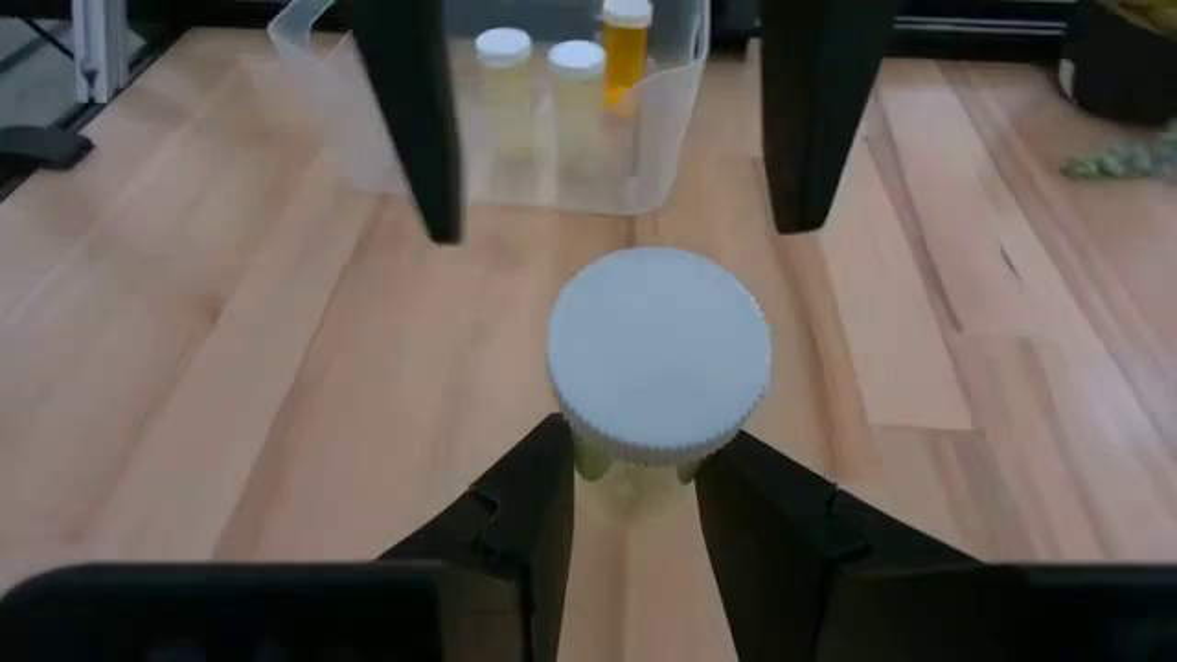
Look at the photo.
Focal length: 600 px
Looking at the white cap seen at [659, 342], how wide is it? about 2.6 cm
I need to know which of the bottle seen at [504, 43] and the white cap seen at [659, 342] is farther from the camera. the bottle
